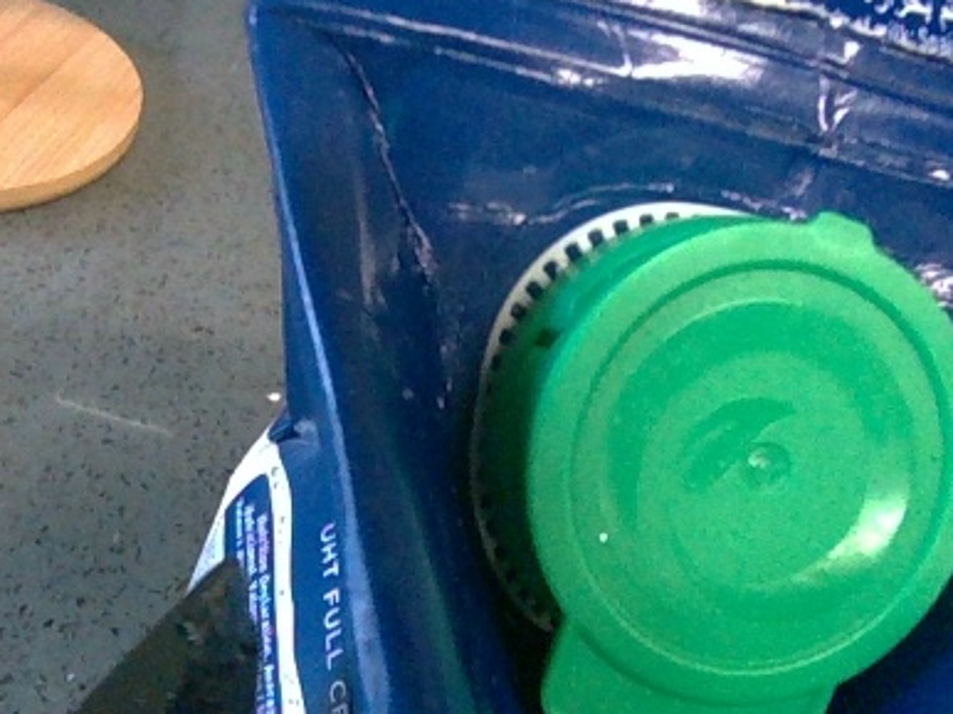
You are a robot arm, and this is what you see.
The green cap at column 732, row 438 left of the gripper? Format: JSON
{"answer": false}
